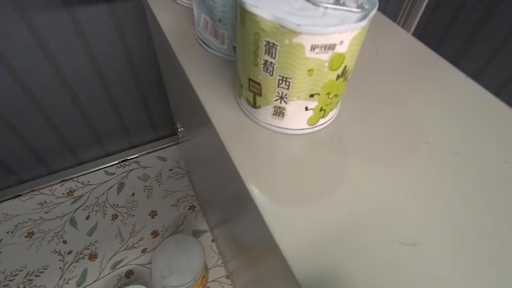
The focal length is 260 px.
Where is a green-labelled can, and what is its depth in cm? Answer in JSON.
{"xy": [302, 49], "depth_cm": 12.6}
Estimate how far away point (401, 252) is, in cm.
13.3
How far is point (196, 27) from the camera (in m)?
0.211
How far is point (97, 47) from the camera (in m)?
0.441
